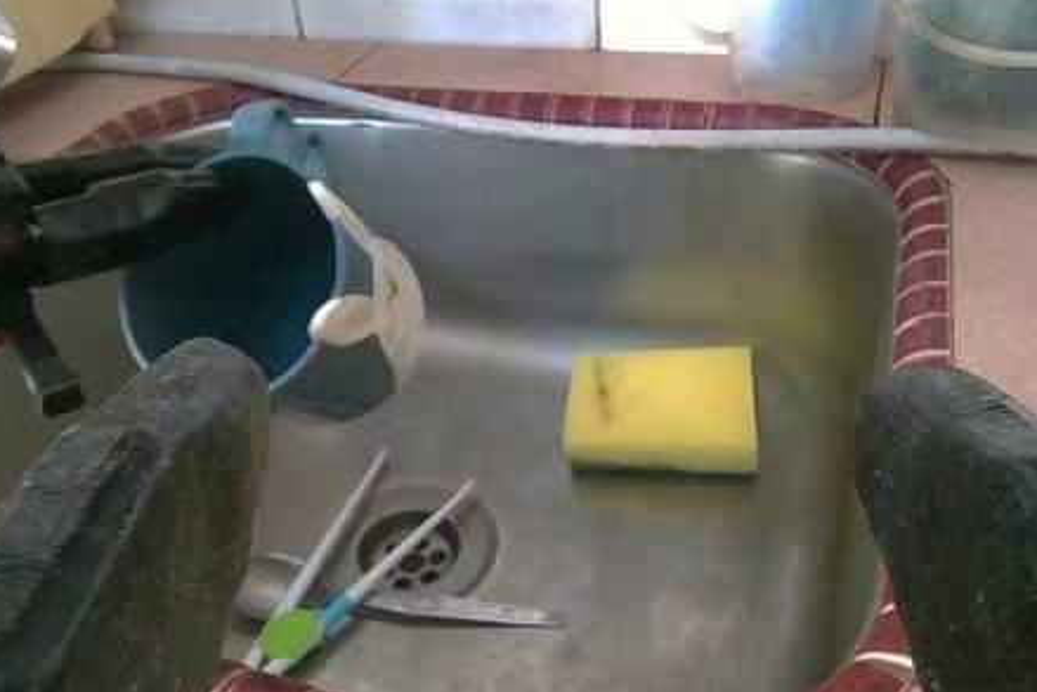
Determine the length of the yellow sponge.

0.093 m

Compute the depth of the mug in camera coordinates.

0.272 m

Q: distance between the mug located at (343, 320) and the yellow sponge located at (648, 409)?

0.247 m

